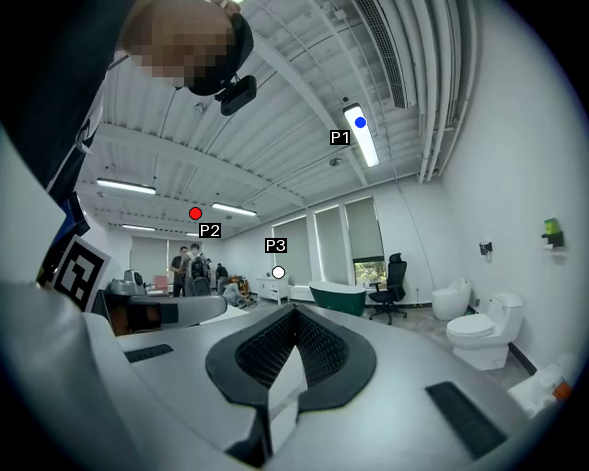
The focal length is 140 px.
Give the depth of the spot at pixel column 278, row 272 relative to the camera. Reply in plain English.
The depth of the spot at pixel column 278, row 272 is 4.48 m.
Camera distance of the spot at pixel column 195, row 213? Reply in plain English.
Seen from the camera, the spot at pixel column 195, row 213 lies at a depth of 3.78 m.
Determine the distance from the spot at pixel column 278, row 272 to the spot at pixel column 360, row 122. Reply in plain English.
Measured in 3D, the distance from the spot at pixel column 278, row 272 to the spot at pixel column 360, row 122 is 4.28 m.
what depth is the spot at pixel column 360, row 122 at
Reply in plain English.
Seen from the camera, the spot at pixel column 360, row 122 lies at a depth of 1.16 m.
